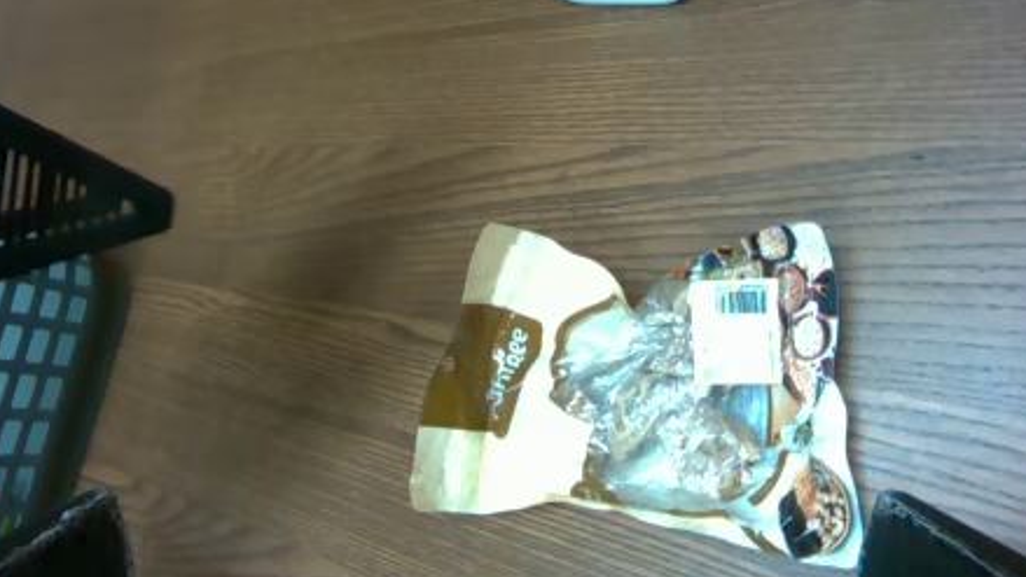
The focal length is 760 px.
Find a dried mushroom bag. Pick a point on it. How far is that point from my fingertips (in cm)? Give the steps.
Where the fingertips would meet: pixel (488, 531), depth ≈ 9.5 cm
Dried mushroom bag: pixel (655, 409), depth ≈ 37.0 cm
Forward = object depth - fingertip depth = 37.0 - 9.5 = 27.5 cm
Right of the fingertips ≈ 8.1 cm
Down from the fingertips ≈ 4.2 cm
Distance = √(forward² + right² + down²) = √(27.5² + 8.1² + 4.2²) = 29.0 cm
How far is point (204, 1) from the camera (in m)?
0.736
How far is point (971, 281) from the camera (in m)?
0.341
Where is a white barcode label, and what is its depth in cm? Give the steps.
Position in the image: (735, 304)
Edges: (733, 282), (738, 385)
Size in pixels = √((738 - 733)² + (385 - 282)²) = 103 px
Real size ≈ 4.9 cm
Distance = focal length · real size / size in pixels = 760 · 4.9 / 103 = 36.2 cm
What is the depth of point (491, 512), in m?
0.417
